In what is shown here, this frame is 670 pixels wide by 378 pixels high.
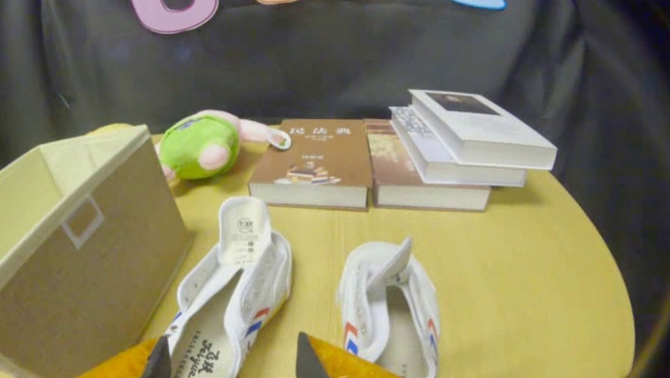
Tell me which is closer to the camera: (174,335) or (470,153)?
(174,335)

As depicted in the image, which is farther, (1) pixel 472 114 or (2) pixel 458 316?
(1) pixel 472 114

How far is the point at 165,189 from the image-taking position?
297mm

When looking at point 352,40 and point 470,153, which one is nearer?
point 470,153

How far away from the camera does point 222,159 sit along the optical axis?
429 millimetres

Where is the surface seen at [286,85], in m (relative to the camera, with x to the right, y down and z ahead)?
(-0.113, -0.318, 0.806)

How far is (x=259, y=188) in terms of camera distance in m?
0.42

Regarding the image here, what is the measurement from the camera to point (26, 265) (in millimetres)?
110

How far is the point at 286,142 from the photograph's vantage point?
52.4 cm

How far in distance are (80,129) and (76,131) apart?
23 millimetres

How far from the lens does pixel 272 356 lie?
0.23m

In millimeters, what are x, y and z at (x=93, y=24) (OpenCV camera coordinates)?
(-664, -625, 638)

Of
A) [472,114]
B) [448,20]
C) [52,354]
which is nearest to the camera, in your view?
[52,354]

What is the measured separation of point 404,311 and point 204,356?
16.7 centimetres

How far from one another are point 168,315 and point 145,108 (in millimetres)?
822

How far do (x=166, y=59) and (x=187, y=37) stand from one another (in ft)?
0.33

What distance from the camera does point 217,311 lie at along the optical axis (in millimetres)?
225

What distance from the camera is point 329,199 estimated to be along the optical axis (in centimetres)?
42.2

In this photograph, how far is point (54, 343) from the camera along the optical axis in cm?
11.9

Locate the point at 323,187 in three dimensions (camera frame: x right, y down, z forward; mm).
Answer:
(-14, -3, 413)

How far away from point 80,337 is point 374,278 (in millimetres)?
222

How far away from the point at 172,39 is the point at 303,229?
745 millimetres

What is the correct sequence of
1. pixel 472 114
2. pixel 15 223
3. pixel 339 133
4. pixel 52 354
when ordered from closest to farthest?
1. pixel 52 354
2. pixel 15 223
3. pixel 472 114
4. pixel 339 133
